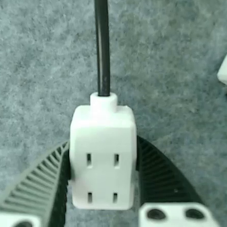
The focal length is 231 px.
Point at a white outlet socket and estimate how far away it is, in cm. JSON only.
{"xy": [103, 166], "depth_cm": 10.4}
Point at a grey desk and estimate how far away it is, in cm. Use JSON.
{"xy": [3, 58], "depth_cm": 13.2}
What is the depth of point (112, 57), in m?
0.137
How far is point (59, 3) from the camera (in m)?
0.132
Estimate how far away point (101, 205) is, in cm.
11.1
